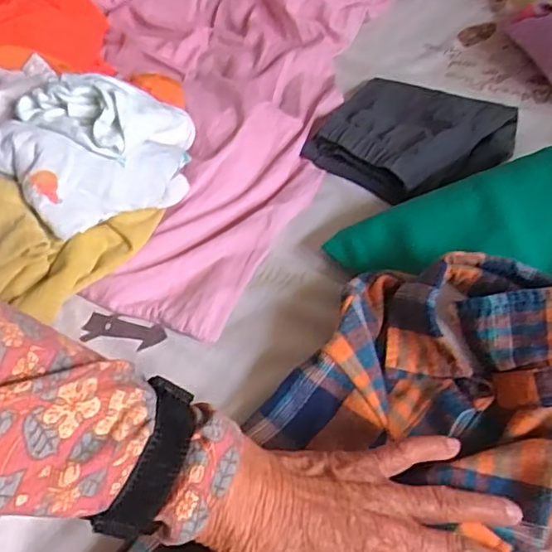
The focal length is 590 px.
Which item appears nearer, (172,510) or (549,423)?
(172,510)

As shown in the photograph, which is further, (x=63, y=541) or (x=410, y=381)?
(x=410, y=381)

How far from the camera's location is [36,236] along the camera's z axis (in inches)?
17.69

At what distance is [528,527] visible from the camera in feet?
1.119

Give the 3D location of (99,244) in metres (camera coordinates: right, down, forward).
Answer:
(-0.152, -0.027, 0.503)

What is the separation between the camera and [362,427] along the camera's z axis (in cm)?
39.3

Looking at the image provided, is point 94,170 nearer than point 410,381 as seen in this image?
No

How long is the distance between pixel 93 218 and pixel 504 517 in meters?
0.366

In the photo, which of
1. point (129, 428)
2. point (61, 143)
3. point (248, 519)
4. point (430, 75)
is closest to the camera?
point (129, 428)

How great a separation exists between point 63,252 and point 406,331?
28.9cm

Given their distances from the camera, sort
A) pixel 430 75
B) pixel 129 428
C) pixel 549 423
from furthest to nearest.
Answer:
pixel 430 75, pixel 549 423, pixel 129 428

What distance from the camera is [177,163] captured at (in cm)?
53.3

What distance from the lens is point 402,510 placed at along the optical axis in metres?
0.315

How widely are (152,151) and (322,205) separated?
0.168 metres

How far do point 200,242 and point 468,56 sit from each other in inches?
18.03

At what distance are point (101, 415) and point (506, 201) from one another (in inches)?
14.99

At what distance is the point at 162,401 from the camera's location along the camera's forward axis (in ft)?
0.894

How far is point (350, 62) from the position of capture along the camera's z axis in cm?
73.7

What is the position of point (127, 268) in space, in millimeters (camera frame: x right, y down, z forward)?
(-127, -7, 502)

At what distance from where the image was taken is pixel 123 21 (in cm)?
76.1

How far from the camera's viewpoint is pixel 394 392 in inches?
16.78

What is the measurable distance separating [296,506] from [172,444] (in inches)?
2.95

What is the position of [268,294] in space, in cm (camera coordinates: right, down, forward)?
(-0.6, 1.6, 49.3)
